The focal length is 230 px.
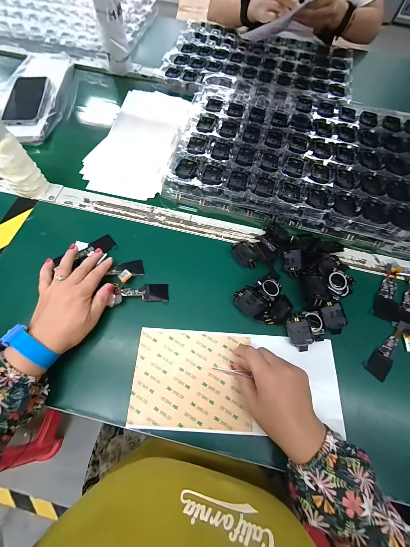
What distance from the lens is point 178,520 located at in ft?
0.621

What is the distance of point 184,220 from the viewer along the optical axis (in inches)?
16.53

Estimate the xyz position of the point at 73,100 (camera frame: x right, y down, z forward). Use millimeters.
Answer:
(-330, -434, 575)

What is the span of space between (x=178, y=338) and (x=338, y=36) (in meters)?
0.953

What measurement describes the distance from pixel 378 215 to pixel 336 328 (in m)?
0.205

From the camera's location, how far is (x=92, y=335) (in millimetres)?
329

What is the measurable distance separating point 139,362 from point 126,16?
0.952 meters

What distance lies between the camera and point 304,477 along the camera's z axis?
0.781 feet

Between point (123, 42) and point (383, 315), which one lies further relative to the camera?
point (123, 42)

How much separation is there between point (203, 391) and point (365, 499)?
0.189 meters

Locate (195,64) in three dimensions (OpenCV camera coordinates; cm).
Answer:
(-2.4, -55.5, 60.8)

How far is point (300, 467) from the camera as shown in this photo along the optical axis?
24.3 cm

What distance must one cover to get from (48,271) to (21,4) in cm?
93.1

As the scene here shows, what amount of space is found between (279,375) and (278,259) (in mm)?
195

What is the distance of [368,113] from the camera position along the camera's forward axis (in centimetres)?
49.1

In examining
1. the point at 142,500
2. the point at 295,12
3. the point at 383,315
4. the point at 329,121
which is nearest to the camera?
the point at 142,500

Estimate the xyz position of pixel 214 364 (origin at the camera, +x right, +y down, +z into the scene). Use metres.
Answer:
(0.013, 0.129, 0.324)

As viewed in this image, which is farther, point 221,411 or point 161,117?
point 161,117

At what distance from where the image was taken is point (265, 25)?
0.591m

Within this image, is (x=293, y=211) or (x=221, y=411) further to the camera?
(x=293, y=211)

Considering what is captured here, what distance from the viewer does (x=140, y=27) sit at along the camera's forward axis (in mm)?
691

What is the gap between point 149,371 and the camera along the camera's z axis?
31.6 cm

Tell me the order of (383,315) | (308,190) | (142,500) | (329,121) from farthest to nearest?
1. (329,121)
2. (308,190)
3. (383,315)
4. (142,500)
